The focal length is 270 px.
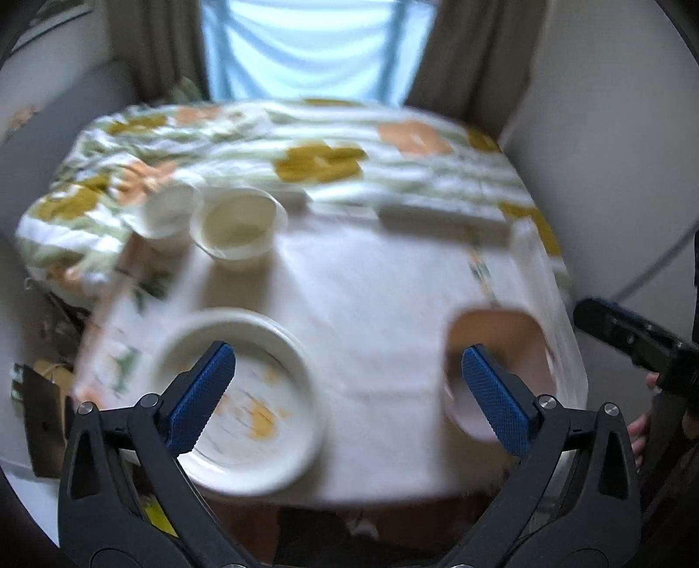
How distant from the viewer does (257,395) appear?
23.3 centimetres

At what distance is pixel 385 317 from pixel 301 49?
1455mm

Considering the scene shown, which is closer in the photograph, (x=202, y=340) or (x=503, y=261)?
(x=202, y=340)

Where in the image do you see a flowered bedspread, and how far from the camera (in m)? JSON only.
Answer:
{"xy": [323, 161], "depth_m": 0.797}

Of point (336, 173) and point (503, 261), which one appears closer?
point (503, 261)

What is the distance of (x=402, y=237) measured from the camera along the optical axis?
0.40 meters

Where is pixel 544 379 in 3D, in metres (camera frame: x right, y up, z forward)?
(0.227, -0.131, 0.235)

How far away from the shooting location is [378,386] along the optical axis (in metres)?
0.27

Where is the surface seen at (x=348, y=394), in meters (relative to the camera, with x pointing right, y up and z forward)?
(-0.002, -0.133, 0.261)

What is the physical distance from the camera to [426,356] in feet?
0.97

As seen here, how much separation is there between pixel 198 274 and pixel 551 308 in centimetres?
50.8

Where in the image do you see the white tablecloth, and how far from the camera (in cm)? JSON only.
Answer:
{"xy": [371, 288], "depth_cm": 34.3}

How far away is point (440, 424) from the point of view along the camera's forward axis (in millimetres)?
248

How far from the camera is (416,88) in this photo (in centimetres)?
111.1

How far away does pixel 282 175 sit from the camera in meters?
0.74

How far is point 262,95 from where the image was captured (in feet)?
4.12

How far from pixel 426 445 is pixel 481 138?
1294 mm

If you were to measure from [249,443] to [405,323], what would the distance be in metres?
0.23
